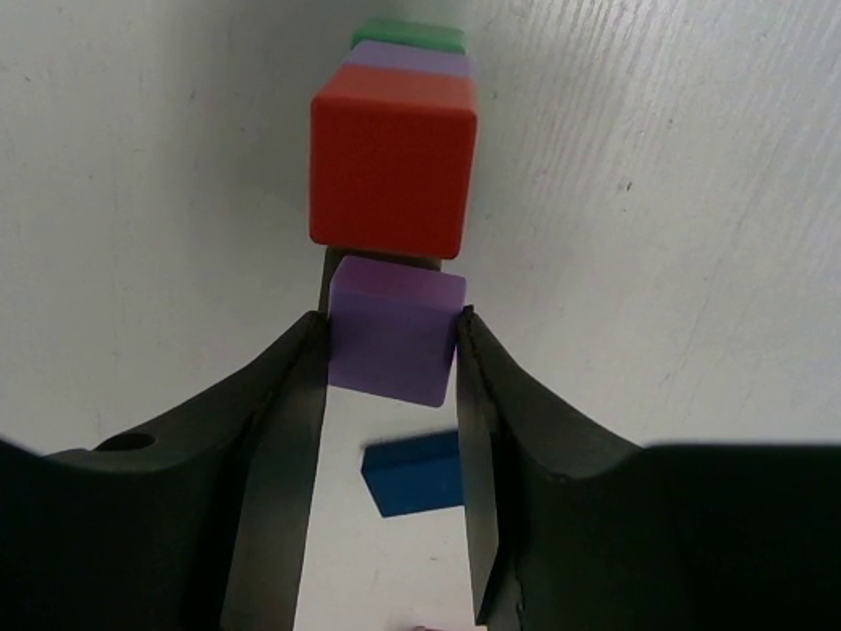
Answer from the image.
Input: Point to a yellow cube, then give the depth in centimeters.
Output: I don't see any yellow cube in this image.
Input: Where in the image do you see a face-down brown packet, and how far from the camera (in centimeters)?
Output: No face-down brown packet in view, so I can't say.
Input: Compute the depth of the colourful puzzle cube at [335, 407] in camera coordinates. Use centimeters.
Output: There isn't a colourful puzzle cube in this view.
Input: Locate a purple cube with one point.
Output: [396, 332]
